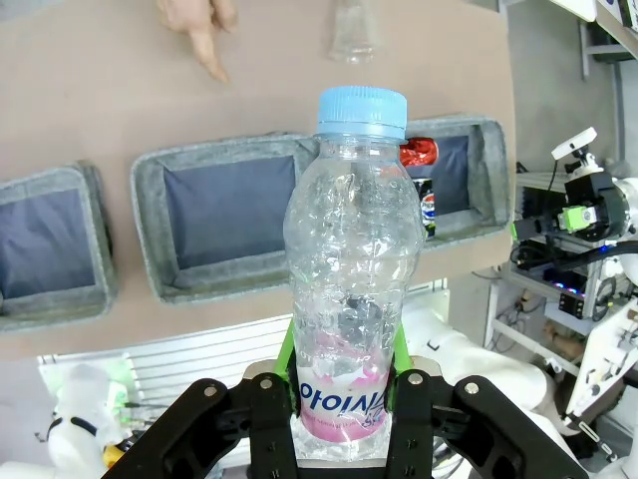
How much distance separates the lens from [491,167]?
0.642 metres

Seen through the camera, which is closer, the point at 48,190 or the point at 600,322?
the point at 48,190

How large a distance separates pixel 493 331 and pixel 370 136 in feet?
7.983

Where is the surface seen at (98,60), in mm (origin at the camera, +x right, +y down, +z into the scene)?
(-349, -289, 434)

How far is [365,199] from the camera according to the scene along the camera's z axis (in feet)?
0.349

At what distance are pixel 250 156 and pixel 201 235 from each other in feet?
0.482

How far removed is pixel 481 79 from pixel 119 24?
0.703m

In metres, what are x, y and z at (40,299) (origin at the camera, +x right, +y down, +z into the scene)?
(-0.480, 0.092, 0.479)

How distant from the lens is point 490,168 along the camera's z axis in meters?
0.643

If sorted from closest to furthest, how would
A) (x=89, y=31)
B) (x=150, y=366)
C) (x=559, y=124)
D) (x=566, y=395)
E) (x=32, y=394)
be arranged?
(x=89, y=31)
(x=150, y=366)
(x=32, y=394)
(x=566, y=395)
(x=559, y=124)

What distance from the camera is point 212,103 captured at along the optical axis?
516 millimetres

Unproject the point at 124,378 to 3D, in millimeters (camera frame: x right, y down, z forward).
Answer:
(-451, 302, 700)

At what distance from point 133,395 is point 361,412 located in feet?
2.623

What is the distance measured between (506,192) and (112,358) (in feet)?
2.971

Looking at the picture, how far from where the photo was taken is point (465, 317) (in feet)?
6.796

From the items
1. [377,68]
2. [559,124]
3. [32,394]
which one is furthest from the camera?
[559,124]

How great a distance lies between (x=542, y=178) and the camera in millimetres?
1561

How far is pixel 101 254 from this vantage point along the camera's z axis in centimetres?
44.0

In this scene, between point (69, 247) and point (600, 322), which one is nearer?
point (69, 247)

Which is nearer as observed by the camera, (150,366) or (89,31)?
(89,31)

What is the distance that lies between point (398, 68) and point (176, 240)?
1.612ft

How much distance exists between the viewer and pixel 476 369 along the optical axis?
2.132ft

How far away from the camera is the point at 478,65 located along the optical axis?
0.657m
